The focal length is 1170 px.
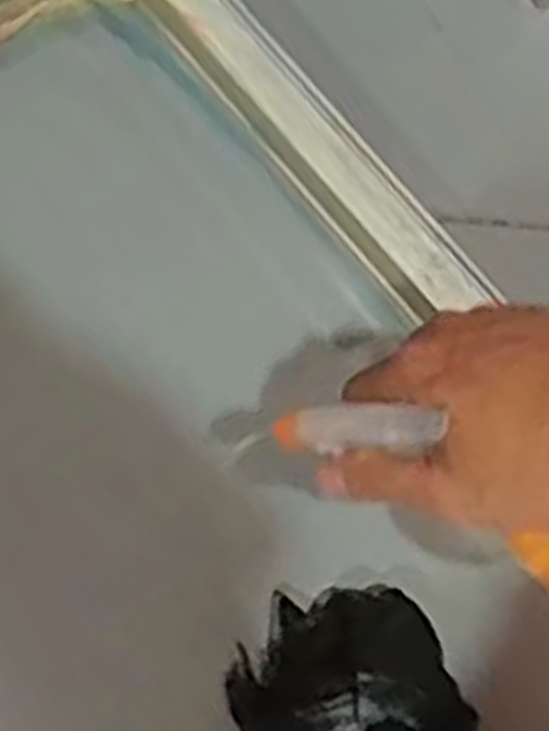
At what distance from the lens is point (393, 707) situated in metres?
0.557

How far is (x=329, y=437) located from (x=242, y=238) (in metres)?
0.207

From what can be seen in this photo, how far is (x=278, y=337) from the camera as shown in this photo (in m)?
0.641

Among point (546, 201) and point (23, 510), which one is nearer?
point (23, 510)

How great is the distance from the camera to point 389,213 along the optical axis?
0.645 meters

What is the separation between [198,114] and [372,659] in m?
0.314

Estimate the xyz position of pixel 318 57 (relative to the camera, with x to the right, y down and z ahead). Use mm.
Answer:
(28, -201, 765)

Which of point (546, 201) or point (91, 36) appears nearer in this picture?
point (91, 36)

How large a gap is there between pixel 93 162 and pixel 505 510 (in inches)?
13.16

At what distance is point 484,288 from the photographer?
64.3 centimetres

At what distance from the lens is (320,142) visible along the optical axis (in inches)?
25.55

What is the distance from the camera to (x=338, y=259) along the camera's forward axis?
65.6cm

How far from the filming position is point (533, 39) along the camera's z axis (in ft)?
2.633

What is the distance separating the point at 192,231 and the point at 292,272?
0.060 metres

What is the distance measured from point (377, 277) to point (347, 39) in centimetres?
20.3

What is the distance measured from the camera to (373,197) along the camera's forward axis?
2.121 ft

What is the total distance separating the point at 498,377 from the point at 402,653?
0.192 m

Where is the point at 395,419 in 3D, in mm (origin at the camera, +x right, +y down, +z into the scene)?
(45, 21, 451)

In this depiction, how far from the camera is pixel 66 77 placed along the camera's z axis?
0.654 m

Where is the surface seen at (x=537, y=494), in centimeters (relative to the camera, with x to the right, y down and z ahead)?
(9.1, 4.5, 41.7)
